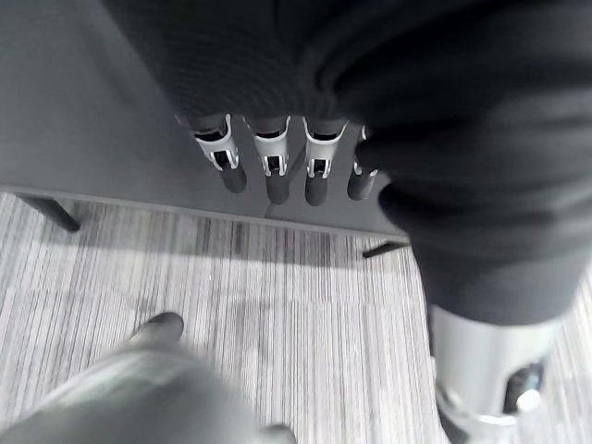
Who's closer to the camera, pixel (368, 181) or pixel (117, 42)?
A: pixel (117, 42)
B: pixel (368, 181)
B
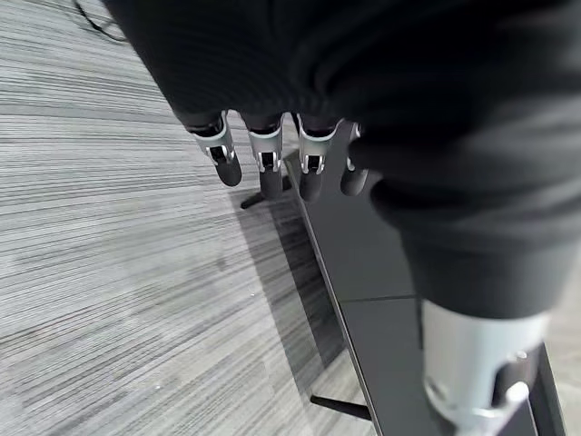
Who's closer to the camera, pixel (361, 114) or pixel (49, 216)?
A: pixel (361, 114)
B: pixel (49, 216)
A
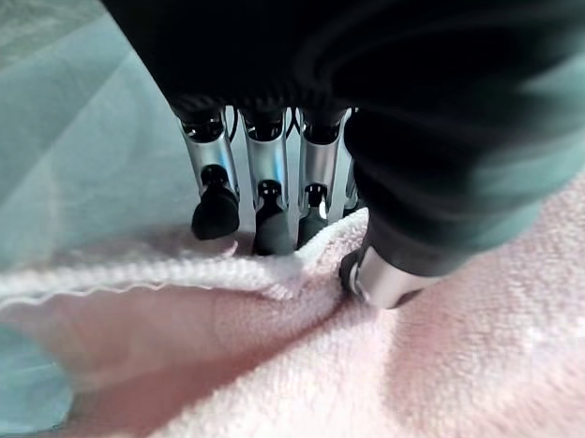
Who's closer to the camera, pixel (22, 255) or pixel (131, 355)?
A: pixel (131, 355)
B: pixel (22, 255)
A
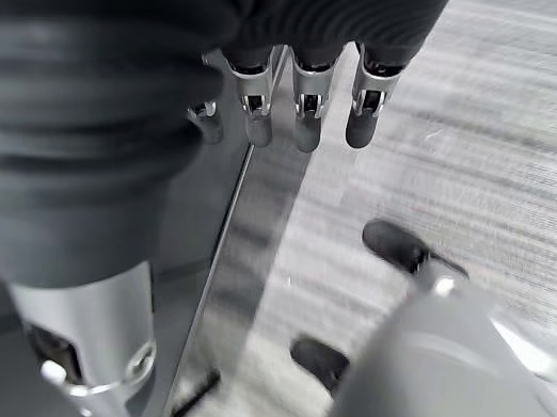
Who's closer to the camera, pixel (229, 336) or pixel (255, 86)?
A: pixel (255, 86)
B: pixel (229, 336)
A
